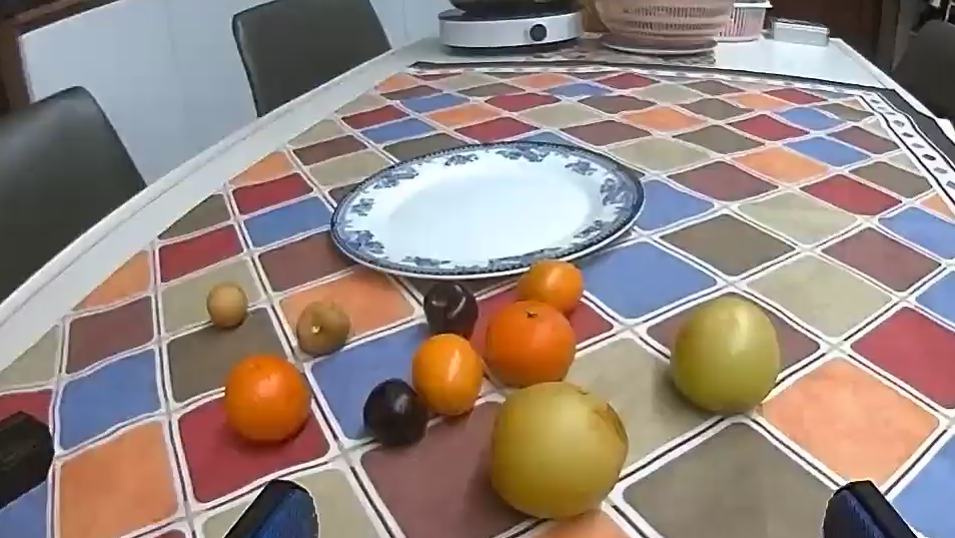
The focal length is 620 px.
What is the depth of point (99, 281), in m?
0.376
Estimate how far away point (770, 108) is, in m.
0.659
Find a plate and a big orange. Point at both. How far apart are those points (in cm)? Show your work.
Plate: at (474, 210), depth ≈ 43.1 cm
Big orange: at (269, 400), depth ≈ 23.7 cm
Gap across the image ≈ 12.1 cm
Depth gap = 43.1 - 23.7 = 19.4 cm
Straight-line distance = sqrt(gap across the image^2 + depth gap^2) = sqrt(12.1^2 + 19.4^2) = 22.9 cm
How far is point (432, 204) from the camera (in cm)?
44.2
